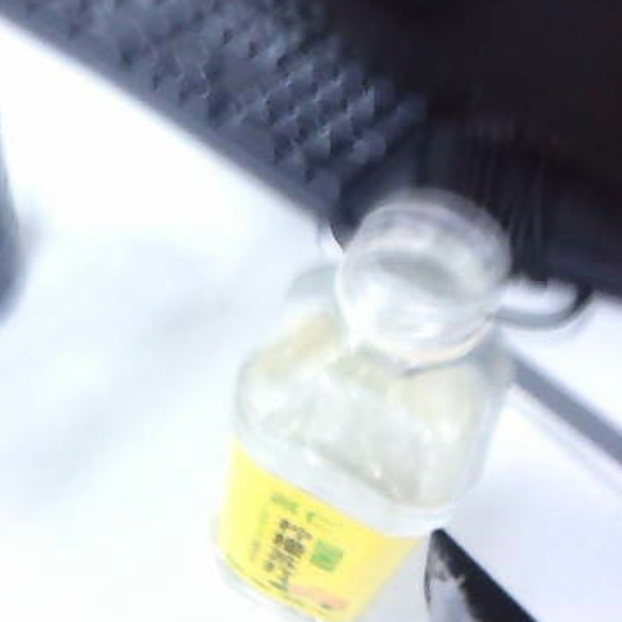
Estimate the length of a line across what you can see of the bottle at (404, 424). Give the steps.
Real span ≈ 5.4 cm
Edge pixels: (271, 341), (477, 469)
Span in the image = √((477 - 271)² + (469 - 341)²) = 243 px
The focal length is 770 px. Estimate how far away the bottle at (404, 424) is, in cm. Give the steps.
Depth = focal length · real span / span in the image = 770 · 5.4 / 243 = 17.1 cm
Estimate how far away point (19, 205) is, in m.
0.382
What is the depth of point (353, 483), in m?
0.172
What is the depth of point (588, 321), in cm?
35.0
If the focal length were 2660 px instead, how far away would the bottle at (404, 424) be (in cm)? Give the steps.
Depth = focal length · real span / span in the image = 2660 · 5.4 / 243 = 59.1 cm
